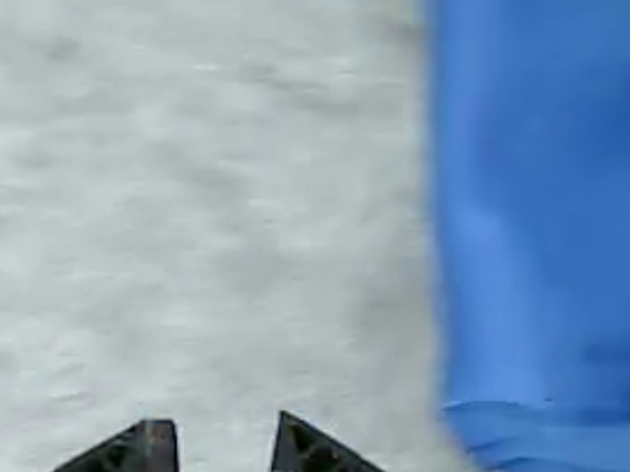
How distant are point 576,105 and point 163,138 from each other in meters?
0.098

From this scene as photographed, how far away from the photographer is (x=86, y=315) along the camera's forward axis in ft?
0.874

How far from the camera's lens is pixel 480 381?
0.264 meters

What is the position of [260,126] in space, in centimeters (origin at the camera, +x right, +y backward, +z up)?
(-1.3, -26.4, 2.7)

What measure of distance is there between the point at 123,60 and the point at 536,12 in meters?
0.098

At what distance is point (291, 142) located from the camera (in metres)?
0.265

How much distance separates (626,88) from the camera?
26.2 centimetres

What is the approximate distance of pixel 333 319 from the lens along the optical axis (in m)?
0.271

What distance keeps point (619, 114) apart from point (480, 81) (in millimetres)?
34

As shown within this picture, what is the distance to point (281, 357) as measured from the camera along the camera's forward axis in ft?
0.891

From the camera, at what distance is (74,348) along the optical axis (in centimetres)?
26.7

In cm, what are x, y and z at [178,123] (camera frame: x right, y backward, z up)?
(-3.4, -26.2, 2.8)

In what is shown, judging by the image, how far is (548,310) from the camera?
0.869ft

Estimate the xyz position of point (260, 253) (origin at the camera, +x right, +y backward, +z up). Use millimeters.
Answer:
(-14, -268, -4)

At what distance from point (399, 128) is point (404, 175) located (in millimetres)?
12

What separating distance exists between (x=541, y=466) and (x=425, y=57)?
10.3 cm

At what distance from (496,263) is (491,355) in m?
0.022

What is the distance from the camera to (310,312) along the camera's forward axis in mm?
271
